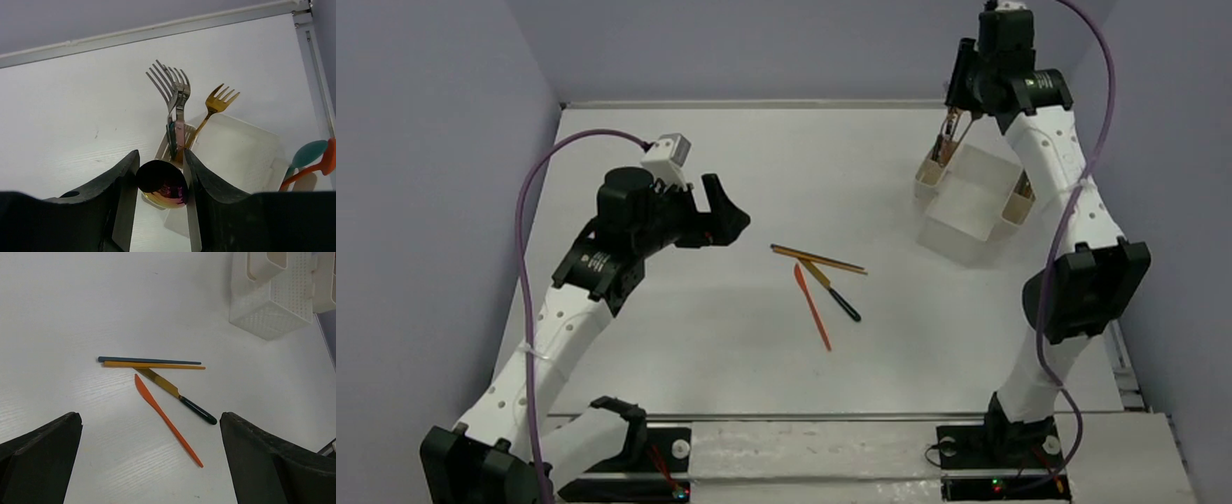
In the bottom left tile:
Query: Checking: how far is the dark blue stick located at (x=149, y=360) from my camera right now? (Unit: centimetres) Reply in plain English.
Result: From the lens, the dark blue stick located at (x=149, y=360) is about 41.7 centimeters away.
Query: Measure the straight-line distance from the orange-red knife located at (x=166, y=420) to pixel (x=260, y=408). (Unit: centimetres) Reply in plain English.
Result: Straight-line distance, the orange-red knife located at (x=166, y=420) to pixel (x=260, y=408): 22.2 centimeters.
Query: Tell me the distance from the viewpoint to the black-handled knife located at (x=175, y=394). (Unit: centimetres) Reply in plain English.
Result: Along the camera's viewing axis, the black-handled knife located at (x=175, y=394) is 42.9 centimeters out.
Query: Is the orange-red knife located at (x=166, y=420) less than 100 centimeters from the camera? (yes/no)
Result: Yes
